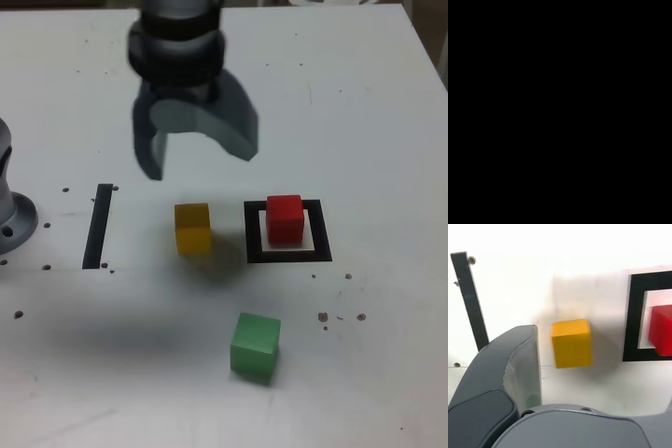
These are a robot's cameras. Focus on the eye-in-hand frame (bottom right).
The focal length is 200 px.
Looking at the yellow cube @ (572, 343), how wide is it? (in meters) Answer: My estimate is 0.041 m.
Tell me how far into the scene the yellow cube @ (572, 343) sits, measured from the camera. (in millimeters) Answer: 204 mm or so.
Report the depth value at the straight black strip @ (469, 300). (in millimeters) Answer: 239 mm or so.
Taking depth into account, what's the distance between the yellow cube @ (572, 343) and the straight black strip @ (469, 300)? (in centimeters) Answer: It's about 13.5 cm.
